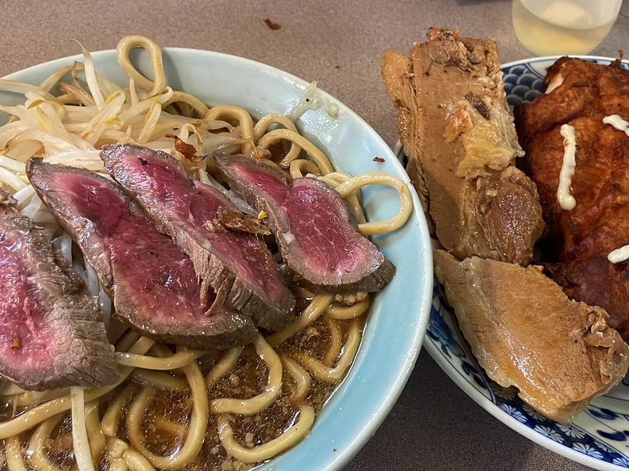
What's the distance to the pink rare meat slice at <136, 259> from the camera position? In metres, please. That's 0.238 m.
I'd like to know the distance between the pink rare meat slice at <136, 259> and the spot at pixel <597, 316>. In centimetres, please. My estimate is 18.1 cm.
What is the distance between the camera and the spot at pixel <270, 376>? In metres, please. Close to 0.245 m.
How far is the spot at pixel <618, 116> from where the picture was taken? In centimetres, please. It's roughly 32.5 cm from the lens.
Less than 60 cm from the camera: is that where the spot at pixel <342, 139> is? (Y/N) Y
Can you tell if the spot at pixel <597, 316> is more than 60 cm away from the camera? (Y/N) N
